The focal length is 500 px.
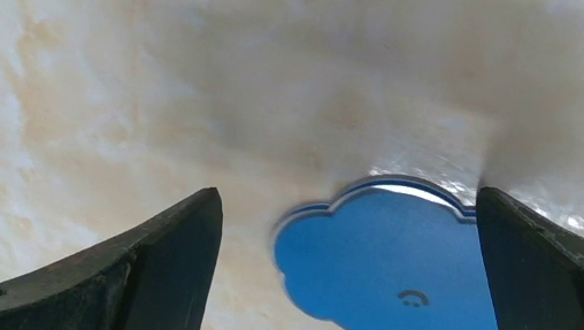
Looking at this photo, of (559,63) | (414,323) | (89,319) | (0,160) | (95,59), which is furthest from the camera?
(0,160)

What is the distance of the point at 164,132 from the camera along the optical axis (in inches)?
6.69

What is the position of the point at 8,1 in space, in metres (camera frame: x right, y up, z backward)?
(-0.085, 0.050, -0.160)

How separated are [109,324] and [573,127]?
0.117 metres

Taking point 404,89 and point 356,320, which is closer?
point 404,89

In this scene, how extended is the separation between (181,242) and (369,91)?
63mm

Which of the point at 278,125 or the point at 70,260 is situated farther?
the point at 278,125

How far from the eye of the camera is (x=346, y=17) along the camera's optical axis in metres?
0.128

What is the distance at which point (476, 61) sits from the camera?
123mm

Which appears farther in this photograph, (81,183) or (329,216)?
(81,183)

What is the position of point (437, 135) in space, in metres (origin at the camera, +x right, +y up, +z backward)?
(0.042, 0.009, -0.139)

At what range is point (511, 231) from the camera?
0.112 m

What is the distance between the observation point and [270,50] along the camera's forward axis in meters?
0.141

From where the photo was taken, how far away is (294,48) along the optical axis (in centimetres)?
13.8

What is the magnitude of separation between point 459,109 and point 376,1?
3.7 cm

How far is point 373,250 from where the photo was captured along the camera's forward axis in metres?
0.168

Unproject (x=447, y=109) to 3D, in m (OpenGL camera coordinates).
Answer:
(0.043, 0.015, -0.133)

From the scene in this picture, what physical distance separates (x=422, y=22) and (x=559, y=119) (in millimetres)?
45

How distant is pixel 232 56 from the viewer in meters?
0.146

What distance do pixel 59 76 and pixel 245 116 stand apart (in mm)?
64

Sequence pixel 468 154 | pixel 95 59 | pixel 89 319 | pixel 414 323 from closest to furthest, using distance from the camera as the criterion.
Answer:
pixel 89 319
pixel 468 154
pixel 95 59
pixel 414 323

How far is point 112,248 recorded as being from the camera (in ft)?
0.333

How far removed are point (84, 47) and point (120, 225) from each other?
7.3 cm
